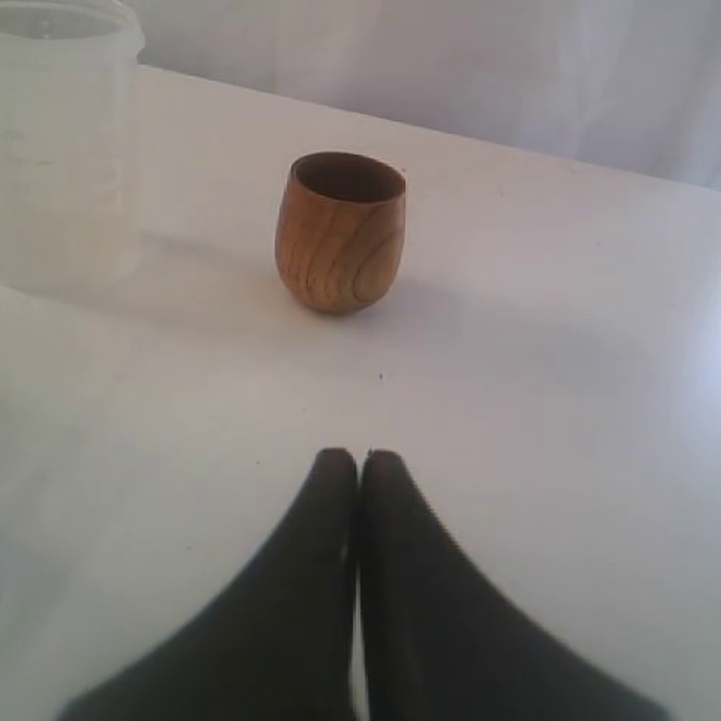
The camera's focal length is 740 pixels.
Input: Say the depth of the frosted translucent cup at (42, 135). Round it.
Output: About 37 cm.
Input: For a 3 cm opening, is the brown wooden cup at (340, 230) narrow enough?
Output: no
